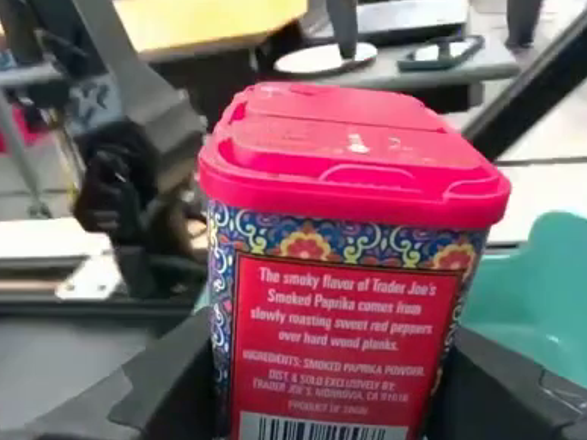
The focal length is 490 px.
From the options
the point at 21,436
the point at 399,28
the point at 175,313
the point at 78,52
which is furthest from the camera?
the point at 399,28

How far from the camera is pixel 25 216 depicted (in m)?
2.71

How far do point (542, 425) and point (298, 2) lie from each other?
2.348ft

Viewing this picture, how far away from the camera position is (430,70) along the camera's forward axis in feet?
2.25

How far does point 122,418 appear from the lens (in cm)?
5.8

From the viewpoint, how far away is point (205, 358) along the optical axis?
0.08 meters

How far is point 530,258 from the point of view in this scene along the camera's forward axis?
29.1 centimetres

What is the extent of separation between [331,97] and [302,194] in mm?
41

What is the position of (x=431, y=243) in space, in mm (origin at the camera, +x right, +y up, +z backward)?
(19, -3, -71)

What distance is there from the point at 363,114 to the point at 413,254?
0.106 ft

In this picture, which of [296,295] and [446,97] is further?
[446,97]

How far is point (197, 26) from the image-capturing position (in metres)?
0.68

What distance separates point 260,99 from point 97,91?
25.6 centimetres

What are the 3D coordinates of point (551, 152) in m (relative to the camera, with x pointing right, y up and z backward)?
(1.097, 0.286, -2.151)

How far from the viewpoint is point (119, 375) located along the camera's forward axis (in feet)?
0.23

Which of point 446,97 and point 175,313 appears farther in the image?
point 446,97

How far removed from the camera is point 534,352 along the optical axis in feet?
0.91

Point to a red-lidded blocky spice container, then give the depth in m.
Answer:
(351, 298), 0.074 m
